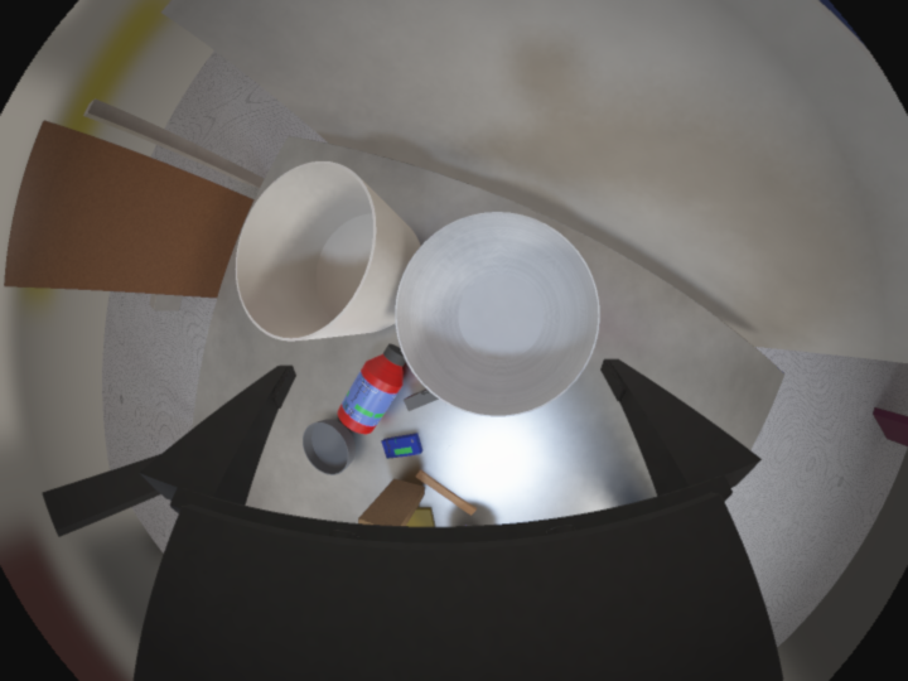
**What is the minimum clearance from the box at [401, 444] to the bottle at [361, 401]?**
roughly 2.0 centimeters

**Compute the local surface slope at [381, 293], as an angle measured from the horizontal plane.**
roughly 88°

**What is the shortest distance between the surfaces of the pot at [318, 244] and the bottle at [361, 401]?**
roughly 2.4 centimeters

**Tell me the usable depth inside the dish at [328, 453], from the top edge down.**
roughly 2.0 centimeters

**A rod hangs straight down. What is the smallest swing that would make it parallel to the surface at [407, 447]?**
roughly 90°

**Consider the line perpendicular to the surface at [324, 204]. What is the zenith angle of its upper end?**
roughly 88°

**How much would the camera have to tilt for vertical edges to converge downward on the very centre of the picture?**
roughly 12°

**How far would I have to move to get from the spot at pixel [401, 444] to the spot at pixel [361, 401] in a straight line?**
roughly 8.7 centimeters

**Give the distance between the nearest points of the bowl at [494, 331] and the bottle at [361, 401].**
roughly 3.2 centimeters

